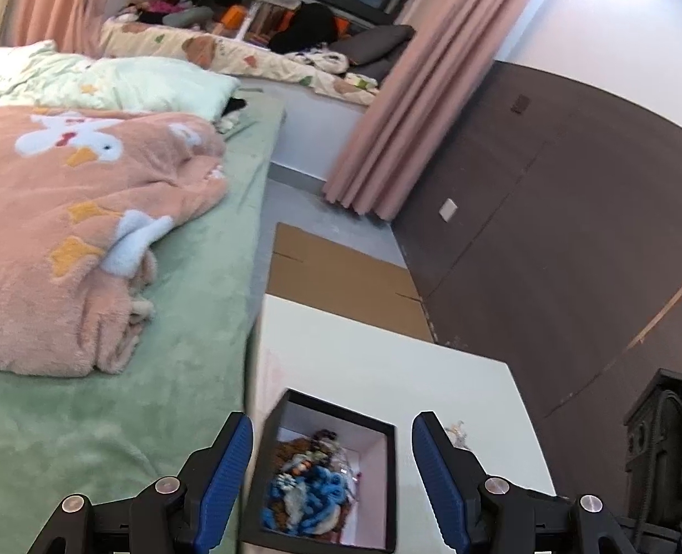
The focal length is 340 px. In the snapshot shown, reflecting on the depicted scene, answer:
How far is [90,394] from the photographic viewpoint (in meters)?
0.215

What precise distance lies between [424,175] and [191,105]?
138.7 centimetres

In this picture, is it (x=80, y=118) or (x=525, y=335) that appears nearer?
(x=80, y=118)

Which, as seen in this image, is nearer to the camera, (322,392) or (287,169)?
(322,392)

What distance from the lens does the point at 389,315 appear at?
130.4 centimetres

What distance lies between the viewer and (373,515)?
8.74 inches

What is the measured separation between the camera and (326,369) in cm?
36.3

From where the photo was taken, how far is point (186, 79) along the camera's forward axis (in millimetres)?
703

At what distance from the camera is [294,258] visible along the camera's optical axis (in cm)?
131.7

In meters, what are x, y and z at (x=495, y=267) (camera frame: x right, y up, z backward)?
(0.544, 0.046, -1.126)

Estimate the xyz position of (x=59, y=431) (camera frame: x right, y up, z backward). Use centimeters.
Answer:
(-22.2, -11.0, -17.8)

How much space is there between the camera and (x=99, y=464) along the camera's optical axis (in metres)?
0.180

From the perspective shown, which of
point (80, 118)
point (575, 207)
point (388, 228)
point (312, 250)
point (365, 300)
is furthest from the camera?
point (388, 228)

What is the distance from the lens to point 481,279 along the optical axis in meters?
1.170

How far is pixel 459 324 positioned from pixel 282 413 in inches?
43.02

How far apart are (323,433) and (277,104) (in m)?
1.399

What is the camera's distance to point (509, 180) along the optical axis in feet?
3.839

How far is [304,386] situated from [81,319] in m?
0.225

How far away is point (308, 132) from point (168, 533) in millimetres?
1805

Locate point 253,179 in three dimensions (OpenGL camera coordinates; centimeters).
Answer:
(-17.6, 20.6, -67.0)

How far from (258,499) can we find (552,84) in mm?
1553

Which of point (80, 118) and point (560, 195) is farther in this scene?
point (560, 195)

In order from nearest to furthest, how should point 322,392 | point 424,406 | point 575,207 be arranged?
point 322,392 < point 424,406 < point 575,207
